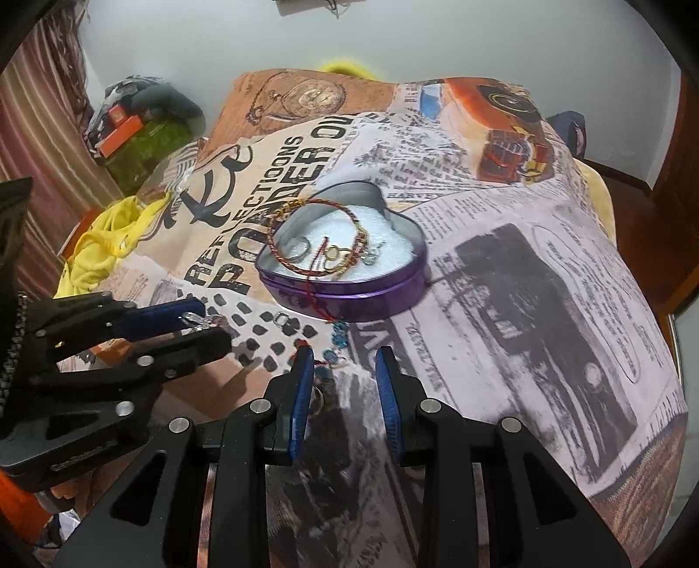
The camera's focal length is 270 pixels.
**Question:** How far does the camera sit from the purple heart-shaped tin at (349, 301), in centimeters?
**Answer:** 14.1 centimeters.

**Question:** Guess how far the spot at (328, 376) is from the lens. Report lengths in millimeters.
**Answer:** 135 millimeters.

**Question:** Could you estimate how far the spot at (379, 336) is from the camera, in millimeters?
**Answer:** 144 millimeters.

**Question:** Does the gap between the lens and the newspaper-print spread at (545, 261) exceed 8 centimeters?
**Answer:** Yes.

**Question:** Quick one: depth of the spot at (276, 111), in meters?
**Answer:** 0.435 meters.

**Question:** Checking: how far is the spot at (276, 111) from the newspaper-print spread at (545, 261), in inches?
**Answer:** 20.2 inches.

